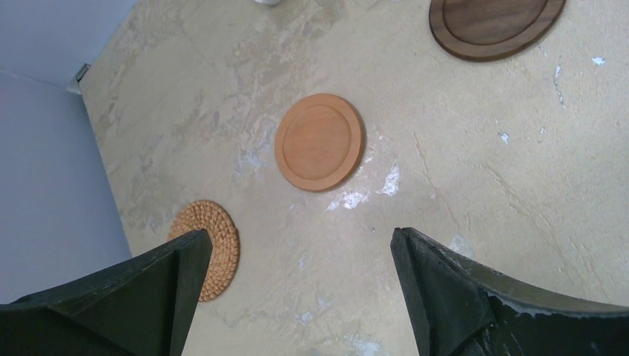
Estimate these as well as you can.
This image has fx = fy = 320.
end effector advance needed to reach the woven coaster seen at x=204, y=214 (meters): 0.126
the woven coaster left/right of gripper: left
